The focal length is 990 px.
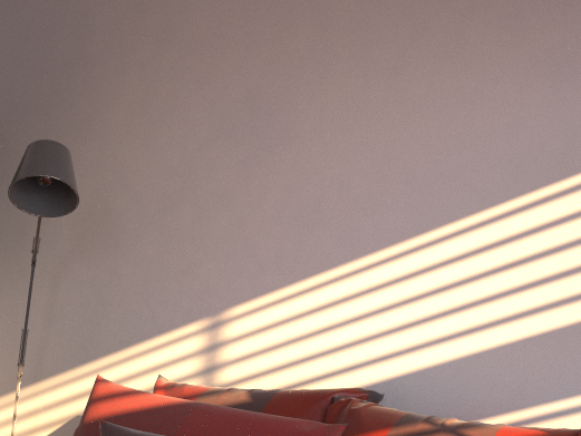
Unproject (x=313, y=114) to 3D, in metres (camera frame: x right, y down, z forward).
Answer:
(0.07, -0.31, 3.01)

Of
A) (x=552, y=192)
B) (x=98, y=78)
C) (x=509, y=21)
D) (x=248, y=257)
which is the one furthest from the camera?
(x=98, y=78)

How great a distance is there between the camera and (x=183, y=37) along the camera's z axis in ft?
11.2

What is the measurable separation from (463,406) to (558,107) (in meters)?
0.79

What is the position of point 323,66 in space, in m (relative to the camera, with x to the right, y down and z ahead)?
(0.10, -0.45, 3.02)

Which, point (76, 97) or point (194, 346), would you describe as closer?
point (194, 346)

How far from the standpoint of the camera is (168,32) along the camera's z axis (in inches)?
137

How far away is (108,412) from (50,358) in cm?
115

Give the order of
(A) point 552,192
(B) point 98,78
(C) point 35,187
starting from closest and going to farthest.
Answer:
(A) point 552,192
(C) point 35,187
(B) point 98,78

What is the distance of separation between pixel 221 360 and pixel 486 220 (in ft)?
3.21

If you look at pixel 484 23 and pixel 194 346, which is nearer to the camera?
pixel 484 23

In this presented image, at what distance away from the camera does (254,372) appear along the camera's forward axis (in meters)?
2.98

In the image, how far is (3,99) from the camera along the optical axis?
401 cm

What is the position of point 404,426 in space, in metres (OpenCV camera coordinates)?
(0.27, 0.49, 2.31)

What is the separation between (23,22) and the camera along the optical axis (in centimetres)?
400

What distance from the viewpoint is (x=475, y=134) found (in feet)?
8.73

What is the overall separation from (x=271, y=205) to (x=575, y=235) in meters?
0.98

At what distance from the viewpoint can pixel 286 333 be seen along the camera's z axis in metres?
2.94

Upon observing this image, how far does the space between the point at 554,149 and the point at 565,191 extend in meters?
0.11

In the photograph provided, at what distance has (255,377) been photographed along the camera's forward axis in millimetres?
2979

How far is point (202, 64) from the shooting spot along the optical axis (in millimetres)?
3343

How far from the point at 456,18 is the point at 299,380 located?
1.10 metres
